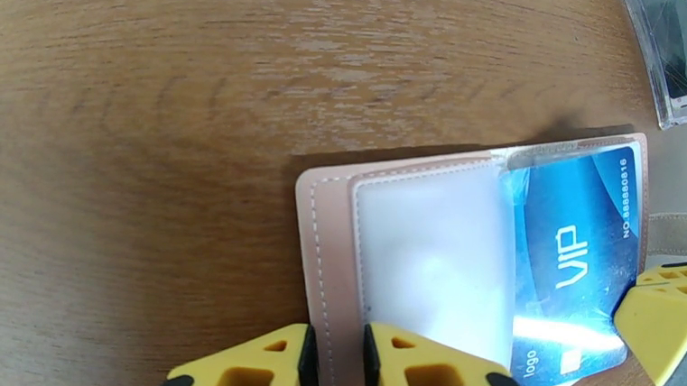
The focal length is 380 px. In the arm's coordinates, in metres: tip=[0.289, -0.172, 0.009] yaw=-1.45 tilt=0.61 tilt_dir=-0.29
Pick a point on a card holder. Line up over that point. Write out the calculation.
Card holder: at (397, 239)
Where the gripper would land: (356, 330)
Error right in the image ≈ 0.010 m
Error up in the image ≈ 0.025 m
Image right, in the arm's axes = (cos(yaw), sin(yaw)) = (cos(-1.45), sin(-1.45)) = (0.121, -0.993)
Image up, in the arm's axes = (-sin(yaw), cos(yaw)) = (0.993, 0.121)
Move = error right × image right + error up × image up = 0.010 × (0.121, -0.993) + 0.025 × (0.993, 0.121) = (0.026, -0.007) m
Target = tip + move = (0.289, -0.172) + (0.026, -0.007) = (0.315, -0.179) m
Length of the move = √(0.026² + (-0.007)²) = 0.027 m
Lined up to begin with (within 0.02 m)? 0.027 ≥ 0.02, so no
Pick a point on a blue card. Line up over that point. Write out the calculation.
Blue card: at (578, 248)
Where the gripper would land: (356, 330)
Error right in the image ≈ 0.068 m
Error up in the image ≈ 0.017 m
Image right, in the arm's axes = (cos(yaw), sin(yaw)) = (cos(-1.45), sin(-1.45)) = (0.121, -0.993)
Image up, in the arm's axes = (-sin(yaw), cos(yaw)) = (0.993, 0.121)
Move = error right × image right + error up × image up = 0.068 × (0.121, -0.993) + 0.017 × (0.993, 0.121) = (0.025, -0.065) m
Target = tip + move = (0.289, -0.172) + (0.025, -0.065) = (0.314, -0.237) m
Length of the move = √(0.025² + (-0.065)²) = 0.070 m
Lined up to begin with (within 0.02 m)? 0.070 ≥ 0.02, so no
